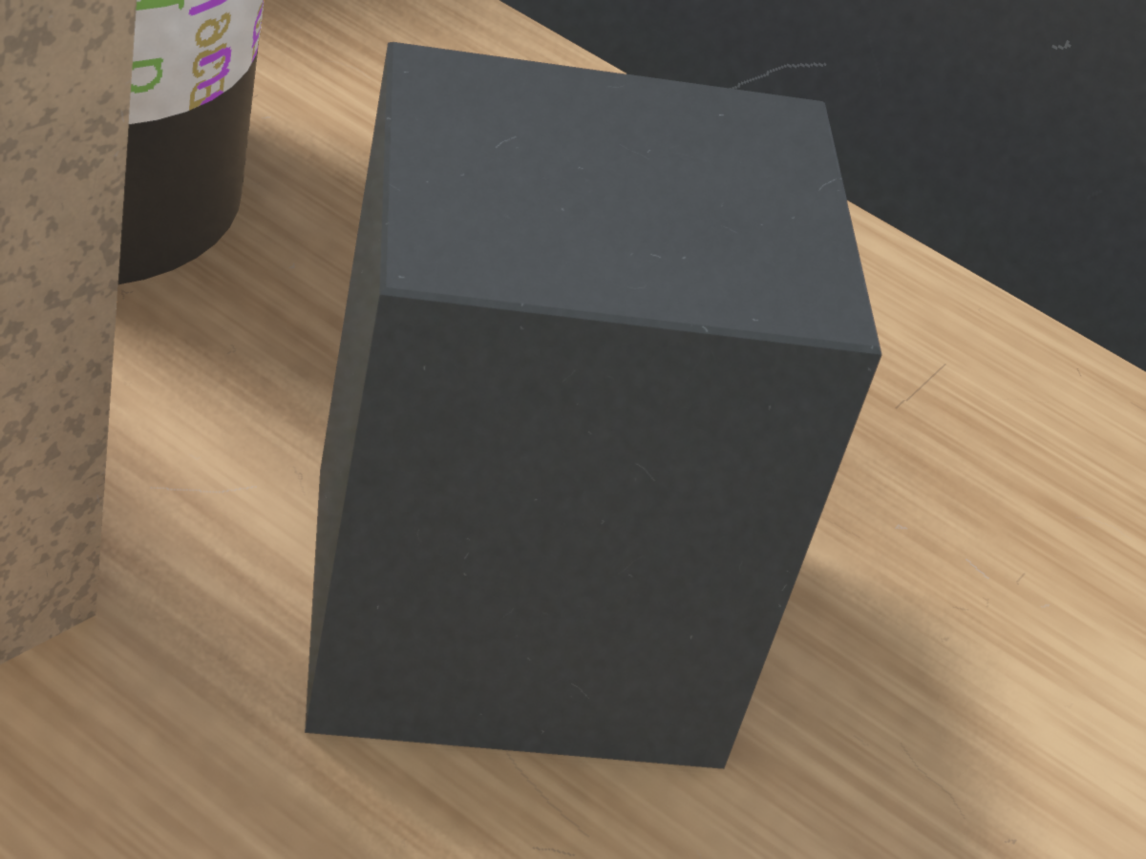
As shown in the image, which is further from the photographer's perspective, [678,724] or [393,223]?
[678,724]

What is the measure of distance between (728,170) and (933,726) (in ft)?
0.386

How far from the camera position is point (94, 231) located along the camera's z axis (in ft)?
1.034

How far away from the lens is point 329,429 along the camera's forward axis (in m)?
0.391

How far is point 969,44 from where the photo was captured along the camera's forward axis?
1.796 feet

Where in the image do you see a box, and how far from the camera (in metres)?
[580, 408], 0.317 metres

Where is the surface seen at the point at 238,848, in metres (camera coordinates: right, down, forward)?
(-0.053, 0.067, 0.346)

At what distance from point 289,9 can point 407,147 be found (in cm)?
21.4

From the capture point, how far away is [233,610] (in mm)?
383

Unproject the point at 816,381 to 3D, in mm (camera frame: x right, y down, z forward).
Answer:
(35, -7, 315)

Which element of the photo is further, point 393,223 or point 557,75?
point 557,75

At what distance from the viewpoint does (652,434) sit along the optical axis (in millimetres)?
321

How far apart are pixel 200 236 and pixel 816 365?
178 millimetres

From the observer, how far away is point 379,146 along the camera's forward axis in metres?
0.338

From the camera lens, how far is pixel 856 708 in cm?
39.4

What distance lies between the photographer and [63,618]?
369 mm

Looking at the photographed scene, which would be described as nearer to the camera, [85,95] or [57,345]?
[85,95]
